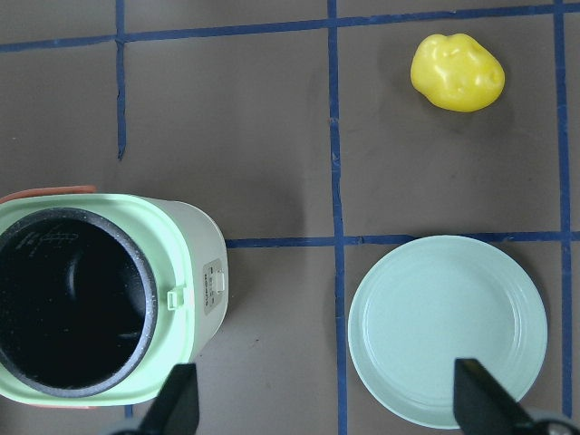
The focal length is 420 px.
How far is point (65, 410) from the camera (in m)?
0.498
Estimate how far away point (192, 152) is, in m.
0.483
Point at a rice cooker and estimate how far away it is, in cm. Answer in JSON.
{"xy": [205, 263], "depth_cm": 35.9}
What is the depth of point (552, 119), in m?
0.446
